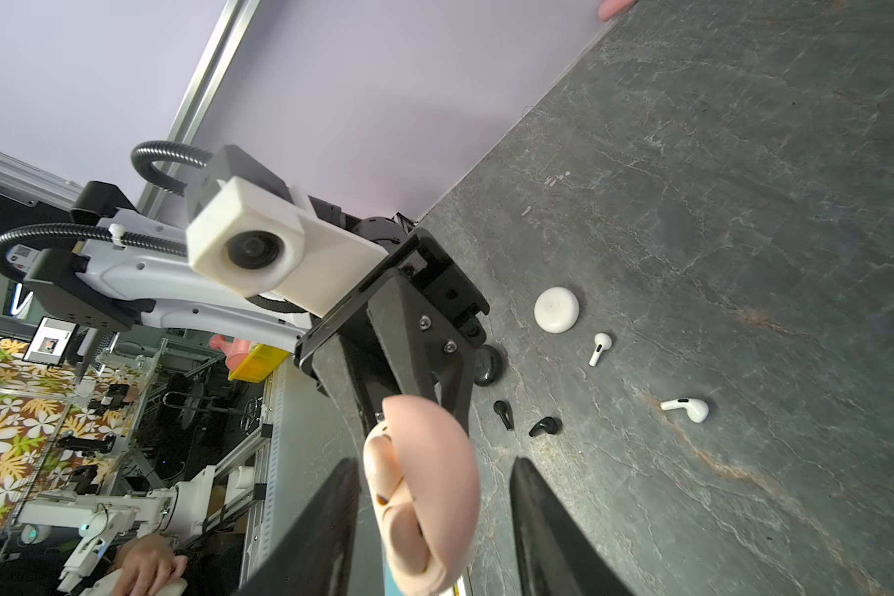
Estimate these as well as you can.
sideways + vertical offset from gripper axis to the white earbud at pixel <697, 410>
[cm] 21.1 centimetres right / 11.4 centimetres down.
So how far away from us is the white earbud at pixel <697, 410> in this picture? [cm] Approx. 26.4 centimetres.
